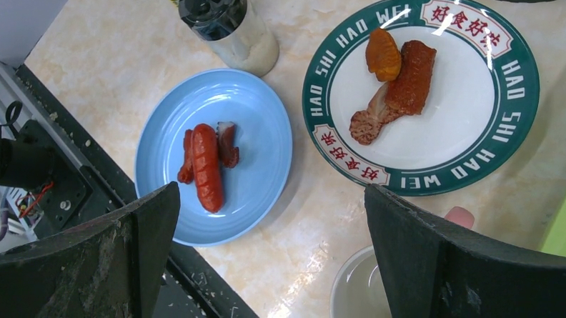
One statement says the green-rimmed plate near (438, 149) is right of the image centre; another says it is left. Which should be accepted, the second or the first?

the first

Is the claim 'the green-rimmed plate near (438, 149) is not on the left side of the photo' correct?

yes

